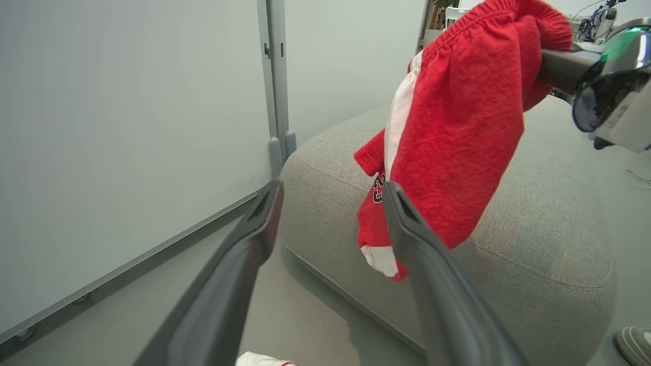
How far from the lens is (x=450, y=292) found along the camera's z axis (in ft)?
0.199

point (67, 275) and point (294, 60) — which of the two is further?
point (294, 60)

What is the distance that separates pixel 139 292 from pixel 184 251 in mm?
136

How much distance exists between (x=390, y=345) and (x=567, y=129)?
674 millimetres

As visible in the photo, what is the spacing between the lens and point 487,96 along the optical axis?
16.6 centimetres

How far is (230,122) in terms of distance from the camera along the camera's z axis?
2.116 ft

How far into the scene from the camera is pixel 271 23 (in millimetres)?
653

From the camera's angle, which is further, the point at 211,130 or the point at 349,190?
the point at 211,130

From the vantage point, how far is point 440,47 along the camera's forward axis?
0.182 metres

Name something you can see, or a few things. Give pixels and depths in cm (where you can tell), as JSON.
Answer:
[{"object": "shoe", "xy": [632, 343]}, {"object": "seat", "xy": [534, 229], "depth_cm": 31.0}]

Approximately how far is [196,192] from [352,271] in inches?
17.78

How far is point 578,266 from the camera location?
27.7 cm

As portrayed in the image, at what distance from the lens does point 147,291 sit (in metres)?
0.576

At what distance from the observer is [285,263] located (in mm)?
663

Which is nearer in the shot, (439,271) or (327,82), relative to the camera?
(439,271)

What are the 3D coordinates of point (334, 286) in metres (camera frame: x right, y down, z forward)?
(0.019, 0.237, 0.518)

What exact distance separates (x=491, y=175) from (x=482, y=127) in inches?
1.47

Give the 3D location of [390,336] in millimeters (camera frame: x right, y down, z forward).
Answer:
(138, 348, 518)
